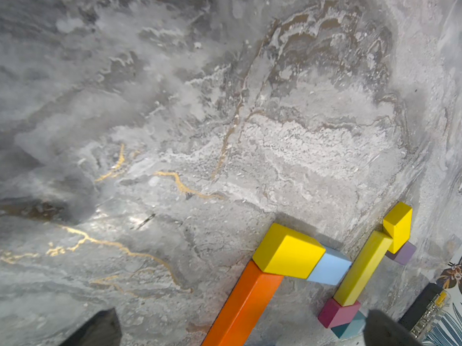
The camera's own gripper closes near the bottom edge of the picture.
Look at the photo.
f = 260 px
Sideways, where's the magenta block located at <339, 313> compared to the fingertips (mm)?
112 mm right

how much further does the gripper need to advance to be level with the magenta block located at <339, 313>
Answer in mm.
140 mm

From the tips of the fingers, how far forward along the approach axis is the long yellow block located at <362, 270> (mm)?
154 mm

